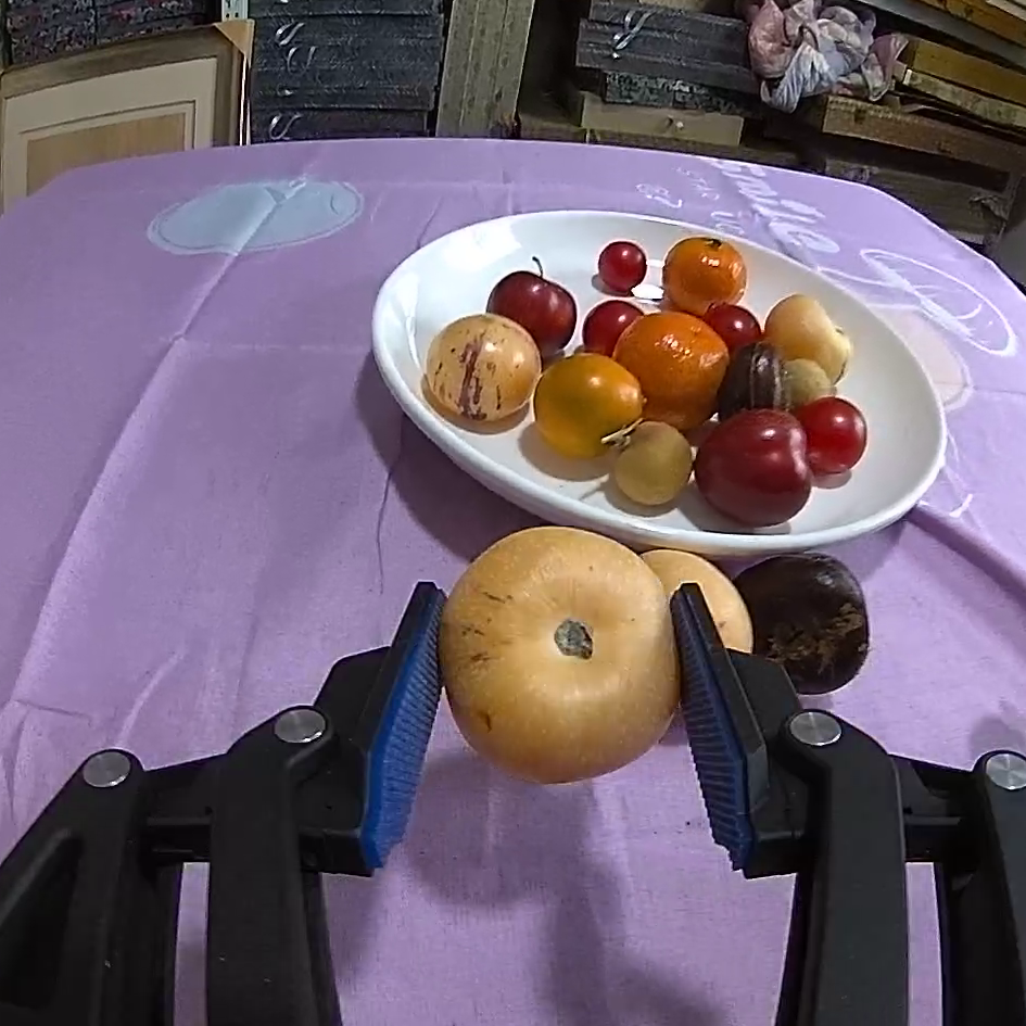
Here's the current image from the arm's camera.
Query: If the pale yellow fruit at [795, 326] were moved halfway toward the large tan round fruit at [554, 644], would it then be right of the large tan round fruit at [554, 644] in the camera's view? Answer in JSON.
Result: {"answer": "yes"}
Query: To centre the pale yellow fruit at [795, 326] by trimming the frame, which side should I trim, right or left? Answer in JSON.
Result: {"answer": "left"}
